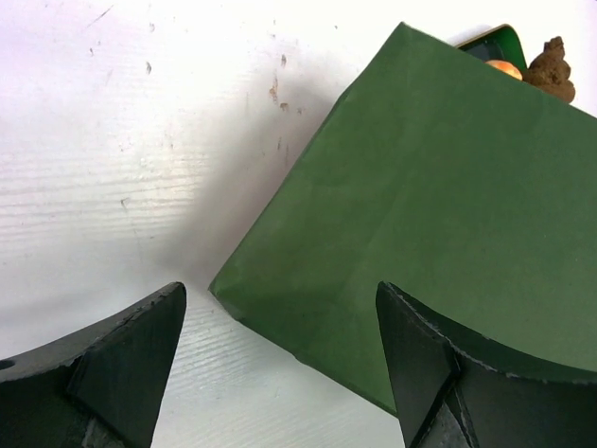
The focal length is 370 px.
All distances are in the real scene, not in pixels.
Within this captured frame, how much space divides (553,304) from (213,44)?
0.273 m

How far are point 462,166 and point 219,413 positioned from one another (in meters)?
0.228

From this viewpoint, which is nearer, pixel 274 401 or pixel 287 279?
pixel 287 279

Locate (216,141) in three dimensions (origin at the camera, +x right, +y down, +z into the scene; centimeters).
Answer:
(-5.8, -5.9, 26.4)

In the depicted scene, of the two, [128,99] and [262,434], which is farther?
[262,434]

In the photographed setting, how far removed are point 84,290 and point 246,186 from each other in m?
0.124

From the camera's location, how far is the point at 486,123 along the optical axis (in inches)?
8.52

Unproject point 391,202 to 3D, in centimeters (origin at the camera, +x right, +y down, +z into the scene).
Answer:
(5.1, -1.2, 20.3)

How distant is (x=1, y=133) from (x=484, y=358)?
0.245 meters

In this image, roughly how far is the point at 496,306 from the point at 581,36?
68.5 cm

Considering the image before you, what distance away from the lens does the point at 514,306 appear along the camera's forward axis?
7.68 inches

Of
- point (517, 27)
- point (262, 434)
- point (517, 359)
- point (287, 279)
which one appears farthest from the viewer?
point (517, 27)

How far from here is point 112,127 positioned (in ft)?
0.747

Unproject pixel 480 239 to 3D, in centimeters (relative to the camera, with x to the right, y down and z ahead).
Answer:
(10.1, 0.8, 20.2)

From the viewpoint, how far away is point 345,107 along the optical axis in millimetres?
214

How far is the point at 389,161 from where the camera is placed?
208 mm

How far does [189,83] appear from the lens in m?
0.255

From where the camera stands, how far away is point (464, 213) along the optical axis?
8.05 inches

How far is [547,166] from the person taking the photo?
0.697ft

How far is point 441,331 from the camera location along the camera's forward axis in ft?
0.305

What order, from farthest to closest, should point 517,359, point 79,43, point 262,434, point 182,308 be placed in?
point 262,434, point 79,43, point 182,308, point 517,359

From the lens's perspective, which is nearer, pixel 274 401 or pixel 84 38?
pixel 84 38

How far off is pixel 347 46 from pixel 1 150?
0.273 m
